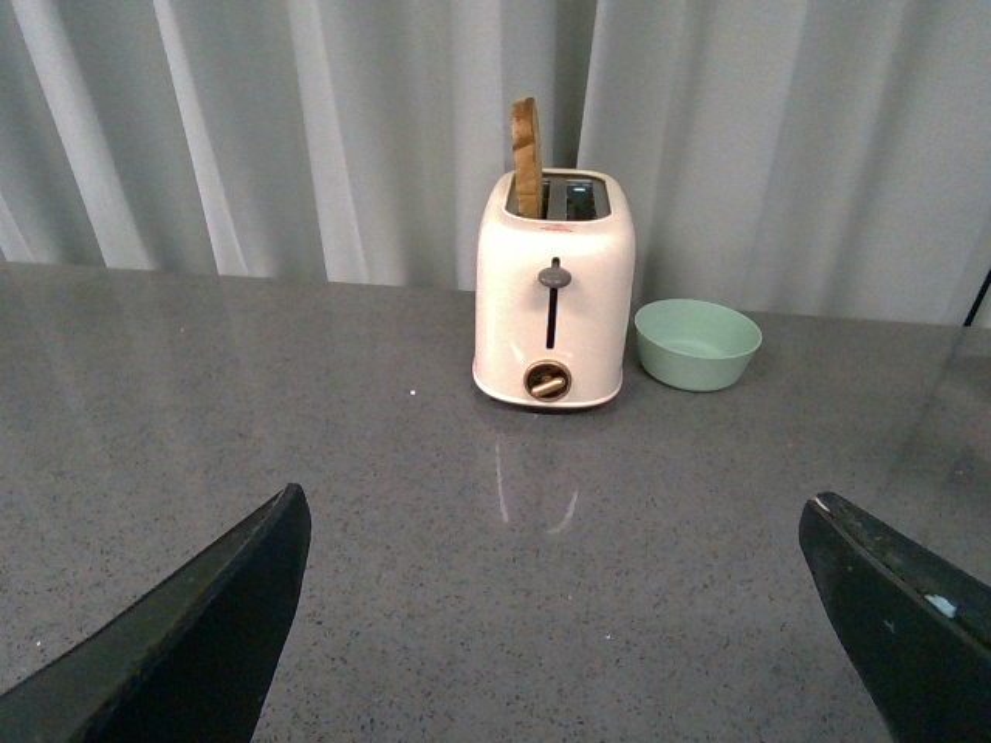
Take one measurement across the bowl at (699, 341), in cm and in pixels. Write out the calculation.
Actual span ≈ 11.3 cm
Edges: (637, 345), (761, 345)
Apparent span = 761 - 637 = 124 px
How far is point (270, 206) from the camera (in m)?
0.760
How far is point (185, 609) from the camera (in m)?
0.070
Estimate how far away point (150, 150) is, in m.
0.740
